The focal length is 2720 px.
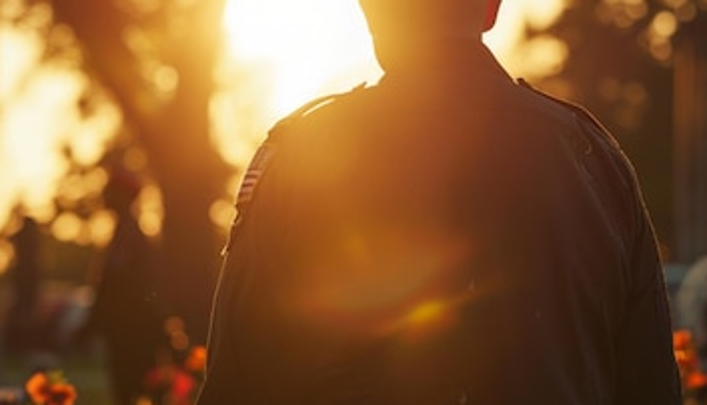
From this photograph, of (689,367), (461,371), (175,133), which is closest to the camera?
(461,371)

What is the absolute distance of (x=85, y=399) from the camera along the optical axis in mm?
28646

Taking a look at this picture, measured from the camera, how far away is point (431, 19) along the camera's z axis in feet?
12.9

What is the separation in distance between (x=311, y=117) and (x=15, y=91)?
199 ft

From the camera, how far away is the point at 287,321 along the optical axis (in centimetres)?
388

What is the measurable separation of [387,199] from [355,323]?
0.18 meters

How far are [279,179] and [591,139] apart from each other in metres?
0.49

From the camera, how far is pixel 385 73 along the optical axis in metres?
3.98

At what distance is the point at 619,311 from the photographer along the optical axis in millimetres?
4032

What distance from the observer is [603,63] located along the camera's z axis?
76352 mm

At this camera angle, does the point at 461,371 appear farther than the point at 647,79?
No

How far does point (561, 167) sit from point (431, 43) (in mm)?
260

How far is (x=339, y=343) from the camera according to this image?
3839mm

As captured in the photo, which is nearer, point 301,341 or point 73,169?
point 301,341

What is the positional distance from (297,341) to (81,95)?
2286 inches

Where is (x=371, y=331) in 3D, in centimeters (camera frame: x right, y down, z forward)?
(3, 18, 384)

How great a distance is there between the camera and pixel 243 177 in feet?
12.9

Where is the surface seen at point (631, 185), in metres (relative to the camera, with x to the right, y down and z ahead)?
(0.42, -0.03, 4.10)

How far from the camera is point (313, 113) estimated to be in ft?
12.9

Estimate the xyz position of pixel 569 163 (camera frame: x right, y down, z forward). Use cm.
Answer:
(31, -6, 396)

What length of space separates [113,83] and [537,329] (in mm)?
20289

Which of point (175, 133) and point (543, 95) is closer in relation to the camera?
point (543, 95)

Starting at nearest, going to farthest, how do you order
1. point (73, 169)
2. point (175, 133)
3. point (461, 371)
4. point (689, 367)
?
point (461, 371), point (689, 367), point (175, 133), point (73, 169)
